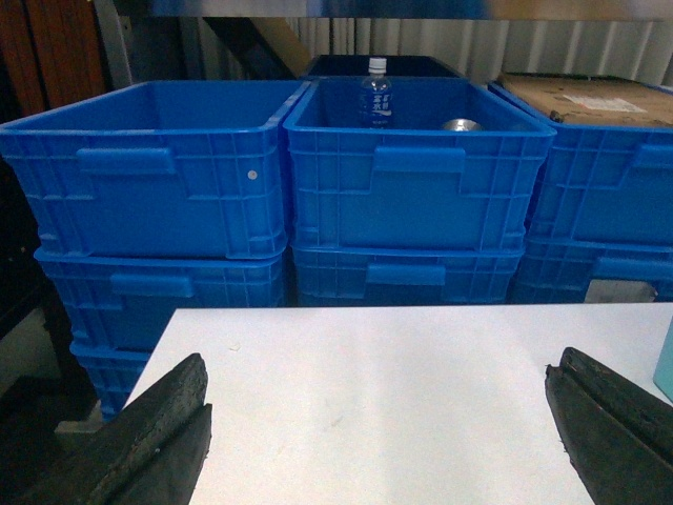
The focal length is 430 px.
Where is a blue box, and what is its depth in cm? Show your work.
Location: (120, 302)
Opposite edges: (61, 299), (284, 304)
Apparent size = √((284 − 61)² + (304 − 299)²) = 223 px
Physical size ≈ 29.7 cm
Depth = focal length × physical size / apparent size = 430 × 29.7 / 223 = 57.3 cm
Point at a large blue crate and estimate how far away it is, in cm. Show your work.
Location: (412, 184)
Opposite edges: (294, 161), (539, 166)
Apparent size = √((539 − 294)² + (166 − 161)²) = 245 px
Physical size ≈ 29.2 cm
Depth = focal length × physical size / apparent size = 430 × 29.2 / 245 = 51.2 cm
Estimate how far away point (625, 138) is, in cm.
51.4
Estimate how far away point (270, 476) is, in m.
0.343
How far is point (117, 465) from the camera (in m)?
0.067
